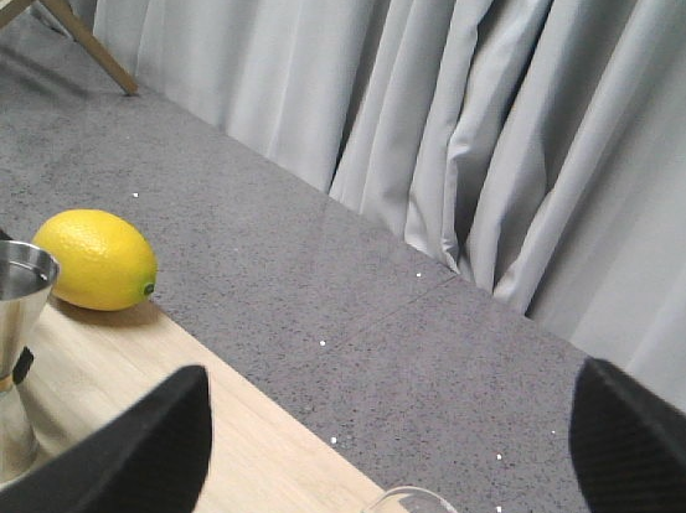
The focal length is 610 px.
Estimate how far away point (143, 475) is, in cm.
8.4
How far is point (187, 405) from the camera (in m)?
0.10
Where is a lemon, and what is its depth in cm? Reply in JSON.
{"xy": [106, 258], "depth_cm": 39.9}
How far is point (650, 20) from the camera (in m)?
0.53
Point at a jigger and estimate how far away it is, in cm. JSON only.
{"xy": [29, 268], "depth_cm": 28.1}
